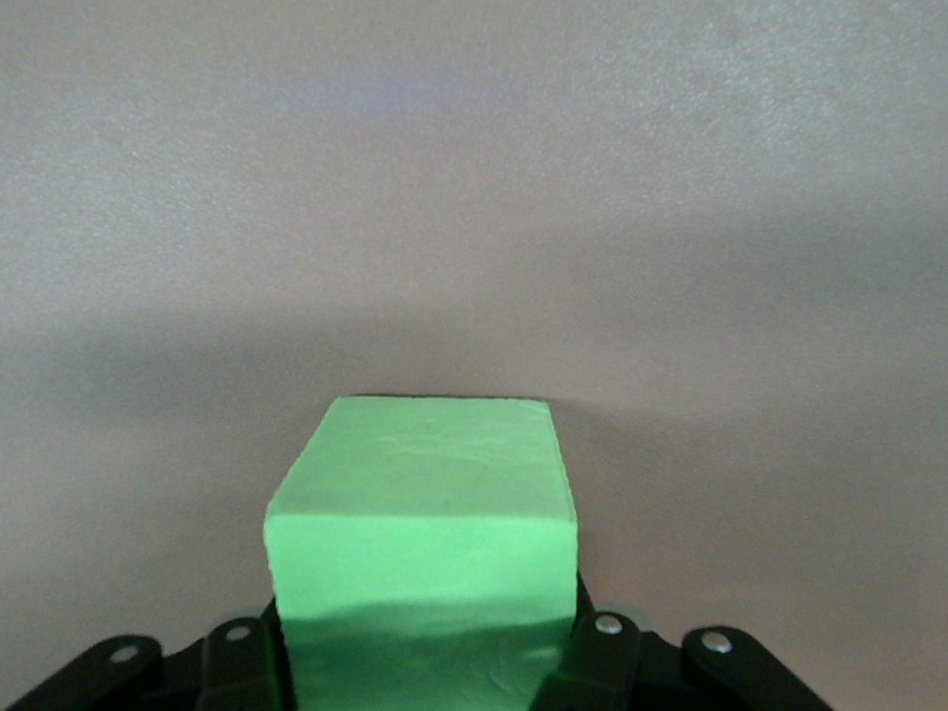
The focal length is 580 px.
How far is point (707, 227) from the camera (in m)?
0.156
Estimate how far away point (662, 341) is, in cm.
16.4
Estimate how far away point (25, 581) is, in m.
0.187
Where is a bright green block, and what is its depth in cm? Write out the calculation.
Position in the image: (419, 532)
Edge pixels: (268, 553), (576, 553)
Apparent size = 576 - 268 = 308 px
Actual size ≈ 5.7 cm
Depth = focal length · actual size / apparent size = 580 · 5.7 / 308 = 10.7 cm
